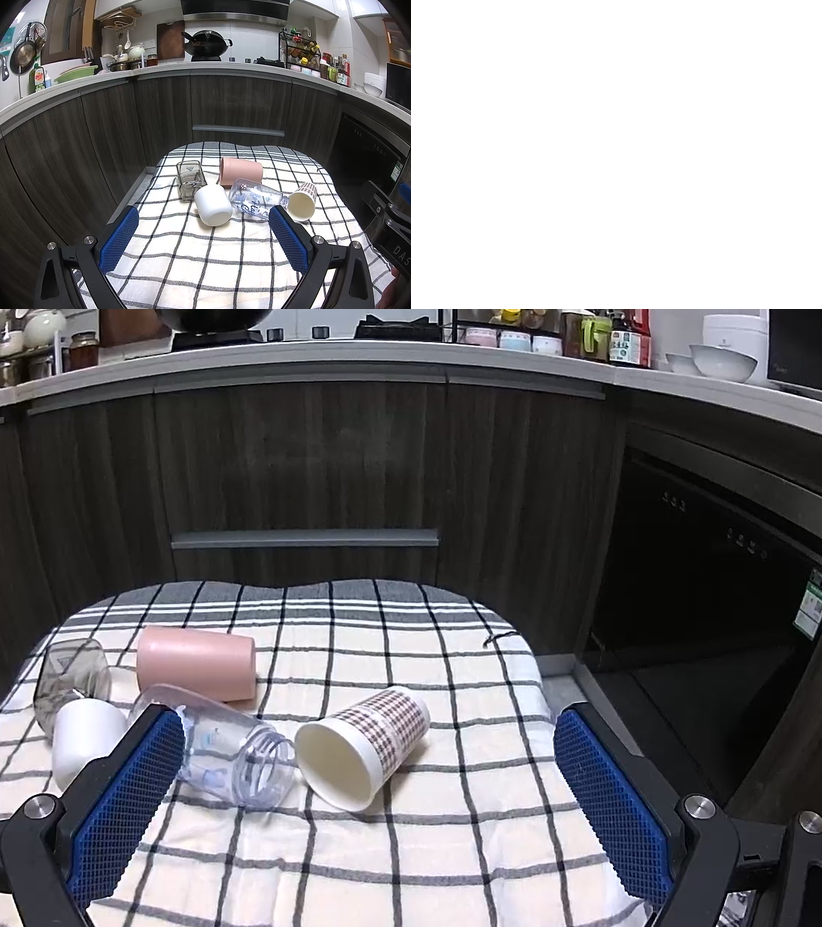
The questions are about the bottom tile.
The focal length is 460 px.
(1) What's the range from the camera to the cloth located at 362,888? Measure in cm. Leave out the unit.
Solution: 24.8
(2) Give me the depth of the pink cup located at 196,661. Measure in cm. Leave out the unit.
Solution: 38.3
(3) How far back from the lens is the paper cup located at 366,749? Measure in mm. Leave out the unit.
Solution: 289
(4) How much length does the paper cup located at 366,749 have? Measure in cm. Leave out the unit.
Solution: 10.3
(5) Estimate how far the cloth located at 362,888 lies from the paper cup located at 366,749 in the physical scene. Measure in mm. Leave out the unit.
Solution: 95
